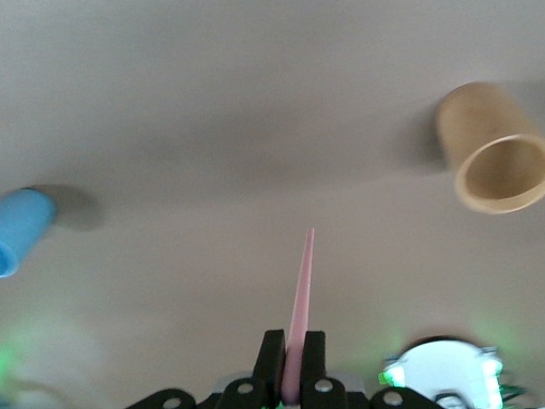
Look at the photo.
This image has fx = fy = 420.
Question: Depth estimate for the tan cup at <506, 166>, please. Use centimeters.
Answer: 41.4

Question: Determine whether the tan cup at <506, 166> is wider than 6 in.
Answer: no

